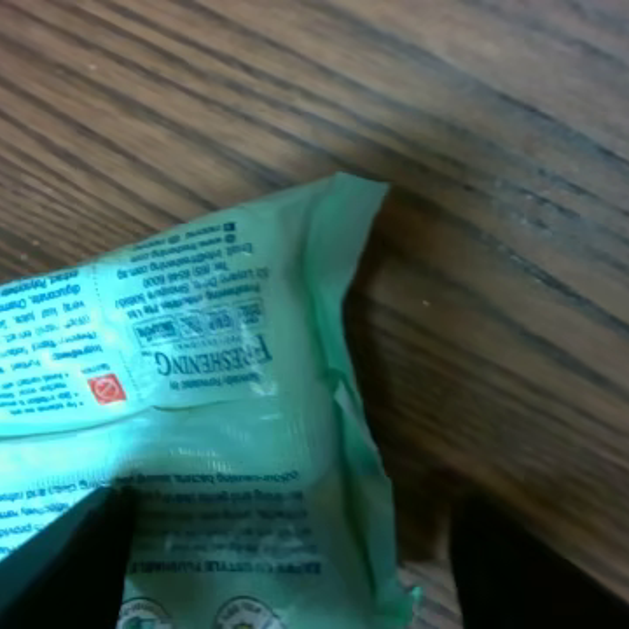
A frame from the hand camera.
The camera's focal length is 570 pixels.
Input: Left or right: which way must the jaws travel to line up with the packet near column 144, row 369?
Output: I'm going with left.
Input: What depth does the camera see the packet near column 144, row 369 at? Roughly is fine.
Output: I'd estimate 3 inches.
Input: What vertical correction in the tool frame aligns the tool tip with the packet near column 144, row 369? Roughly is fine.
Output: It's 1 inch up.
